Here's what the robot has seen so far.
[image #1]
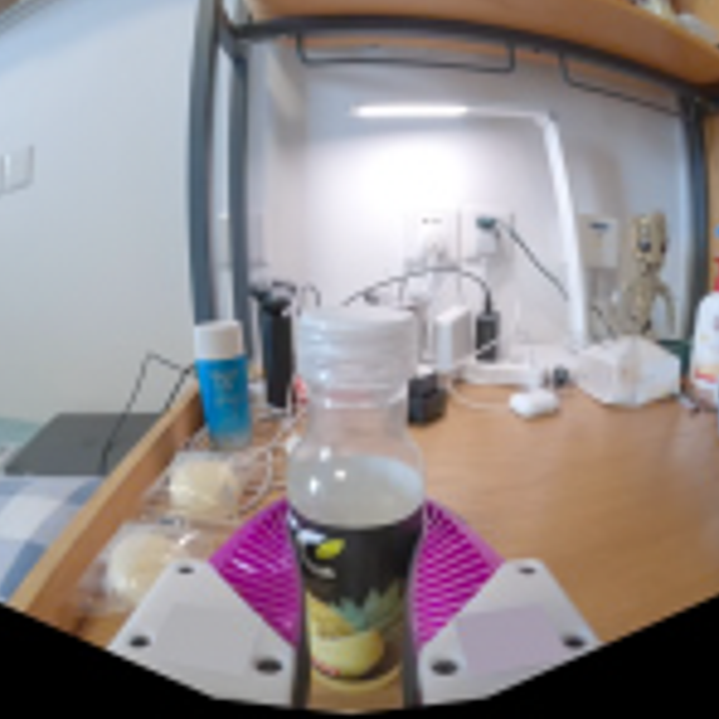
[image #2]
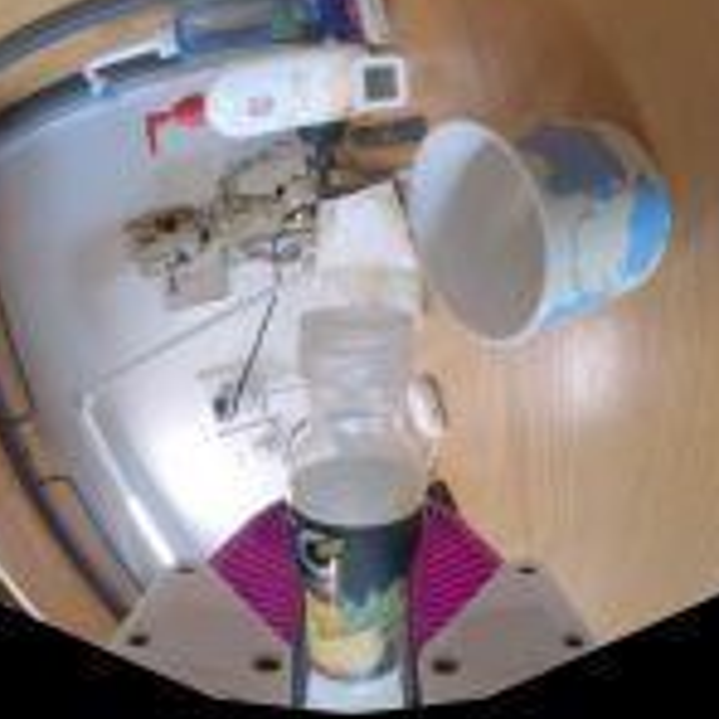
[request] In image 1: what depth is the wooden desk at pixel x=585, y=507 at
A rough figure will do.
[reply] around 0.30 meters
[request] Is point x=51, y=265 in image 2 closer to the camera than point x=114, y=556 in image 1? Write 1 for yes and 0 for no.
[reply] 0
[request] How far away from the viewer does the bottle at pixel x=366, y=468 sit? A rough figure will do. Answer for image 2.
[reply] around 0.11 meters
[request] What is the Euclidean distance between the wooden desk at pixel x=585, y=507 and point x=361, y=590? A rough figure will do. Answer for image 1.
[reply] around 0.27 meters
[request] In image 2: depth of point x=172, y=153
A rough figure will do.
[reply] around 0.48 meters
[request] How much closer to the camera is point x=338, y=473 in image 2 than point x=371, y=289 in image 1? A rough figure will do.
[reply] 0.53 meters
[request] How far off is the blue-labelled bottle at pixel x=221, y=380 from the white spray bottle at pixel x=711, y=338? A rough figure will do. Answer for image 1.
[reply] around 0.66 meters
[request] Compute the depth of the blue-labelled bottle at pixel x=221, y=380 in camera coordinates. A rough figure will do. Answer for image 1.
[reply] around 0.39 meters
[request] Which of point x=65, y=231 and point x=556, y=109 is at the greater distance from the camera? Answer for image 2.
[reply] point x=65, y=231
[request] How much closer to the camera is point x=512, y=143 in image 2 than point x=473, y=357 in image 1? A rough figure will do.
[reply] 0.48 meters
